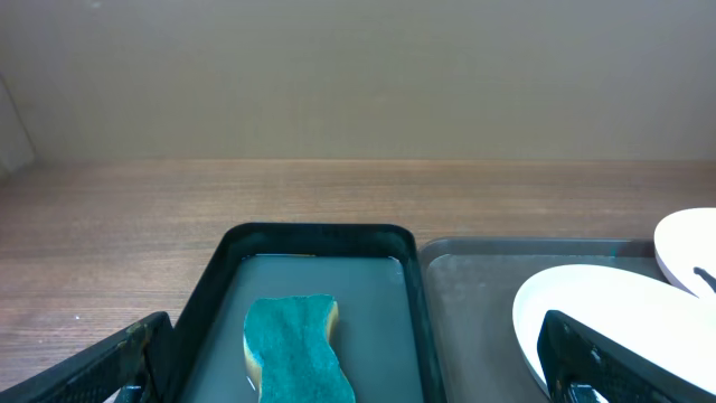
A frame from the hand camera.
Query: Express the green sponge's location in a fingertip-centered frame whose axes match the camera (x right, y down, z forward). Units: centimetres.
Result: (-3.9, 7.8, 13.8)
